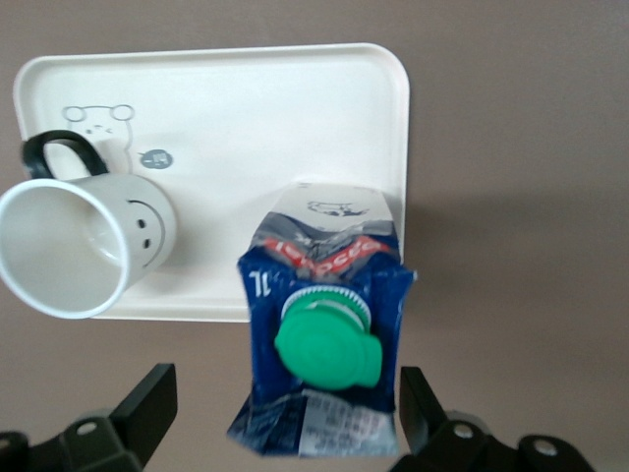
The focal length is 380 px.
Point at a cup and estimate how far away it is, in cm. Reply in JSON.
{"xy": [82, 238], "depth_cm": 31.3}
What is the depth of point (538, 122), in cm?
28.5
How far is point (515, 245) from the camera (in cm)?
31.0
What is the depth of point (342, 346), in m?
0.129
